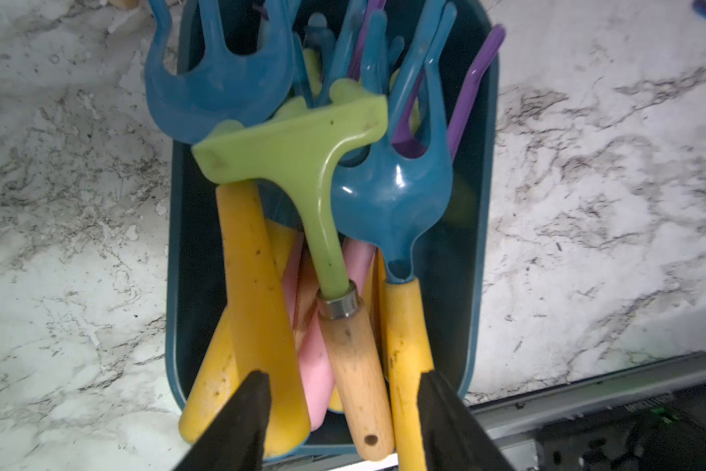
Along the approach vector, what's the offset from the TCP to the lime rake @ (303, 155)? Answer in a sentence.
Measured along the approach axis, the fingertips are short of the lime rake @ (303, 155) by 48 mm.

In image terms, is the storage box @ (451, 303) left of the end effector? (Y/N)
N

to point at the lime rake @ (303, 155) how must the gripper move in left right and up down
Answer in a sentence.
The sideways and vertical offset from the gripper's axis to the lime rake @ (303, 155) is 13 mm left and 54 mm up.

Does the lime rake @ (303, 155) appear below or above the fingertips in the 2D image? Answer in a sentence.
The lime rake @ (303, 155) appears above the fingertips in the 2D image.

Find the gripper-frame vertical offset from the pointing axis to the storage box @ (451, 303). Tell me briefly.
The gripper should go 37 mm down.

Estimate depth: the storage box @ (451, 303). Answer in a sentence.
The photo places the storage box @ (451, 303) at a depth of 178 mm.

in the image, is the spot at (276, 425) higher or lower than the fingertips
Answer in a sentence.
In the image, the spot at (276, 425) appears lower than the fingertips.

